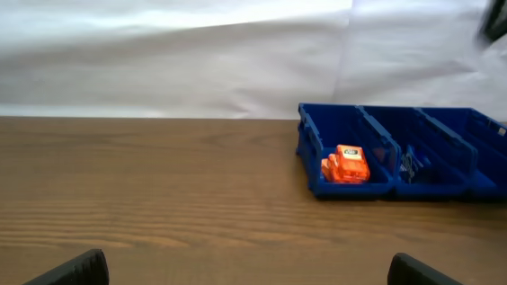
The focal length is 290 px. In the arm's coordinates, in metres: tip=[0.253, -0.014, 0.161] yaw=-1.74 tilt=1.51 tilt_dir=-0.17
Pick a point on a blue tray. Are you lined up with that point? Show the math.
Blue tray: pixel (452, 136)
Going straight down, the gripper lands: below the picture
Gap right in the picture ≈ 0.270 m
Gap up in the picture ≈ 0.310 m
Picture right, in the arm's axes = (cos(yaw), sin(yaw)) = (cos(-1.74), sin(-1.74)) = (-0.168, -0.986)
Picture up, in the arm's axes = (-sin(yaw), cos(yaw)) = (0.986, -0.168)
Move = gap right × picture right + gap up × picture up = 0.270 × (-0.168, -0.986) + 0.310 × (0.986, -0.168) = (0.260, -0.318) m
Target = tip + move = (0.253, -0.014) + (0.260, -0.318) = (0.513, -0.332) m
Length of the move = √(0.260² + (-0.318)²) = 0.411 m
Lined up (within 0.02 m)? 0.411 ≥ 0.02, so no
